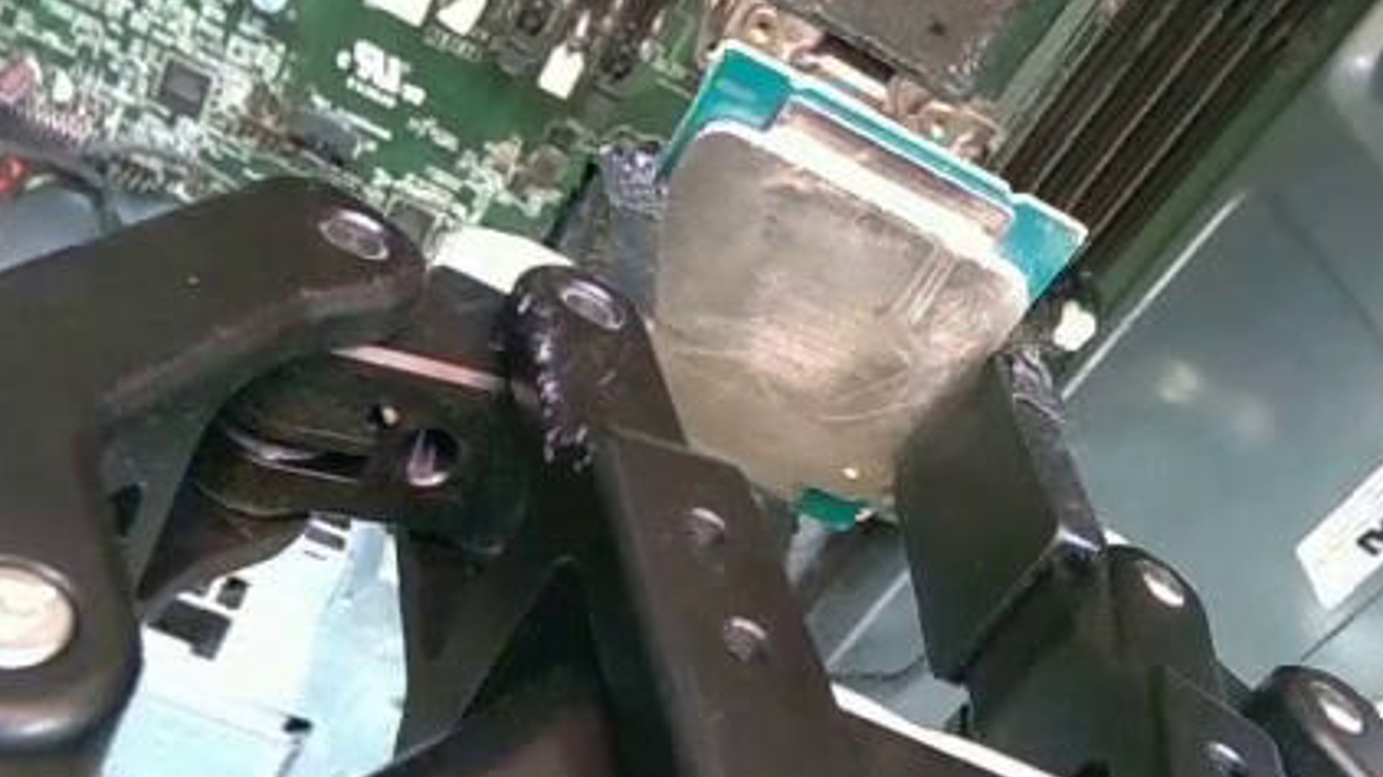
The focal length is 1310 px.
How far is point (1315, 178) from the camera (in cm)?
27.7
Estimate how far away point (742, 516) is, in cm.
9.0
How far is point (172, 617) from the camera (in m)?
0.303
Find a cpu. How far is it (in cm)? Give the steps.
Position in the image: (840, 286)
Edges: (663, 212), (958, 375)
Size in the image = sqrt((958 - 663)^2 + (375 - 212)^2) = 337 px
True size: about 3.9 cm
Distance from the camera = focal length * true size / size in the image = 1310 * 3.9 / 337 = 15.2 cm
